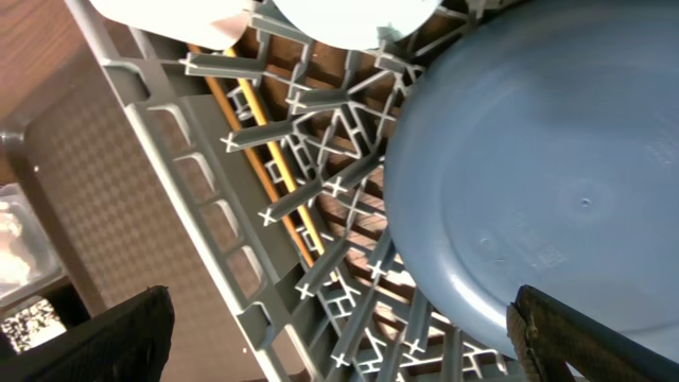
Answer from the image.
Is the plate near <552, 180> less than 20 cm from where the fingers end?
yes
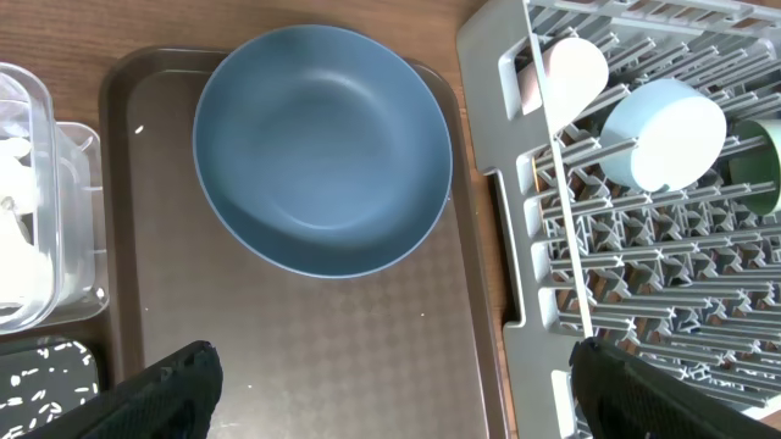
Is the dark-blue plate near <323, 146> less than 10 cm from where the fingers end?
no
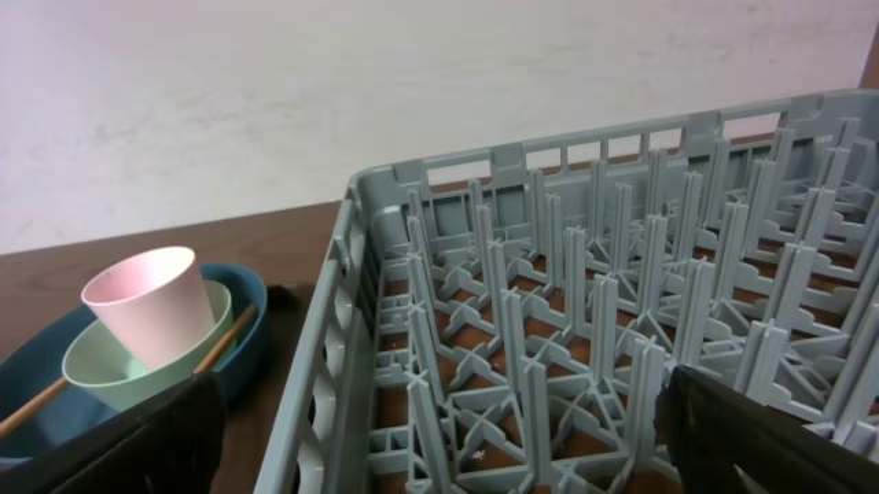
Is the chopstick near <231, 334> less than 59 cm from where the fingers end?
yes
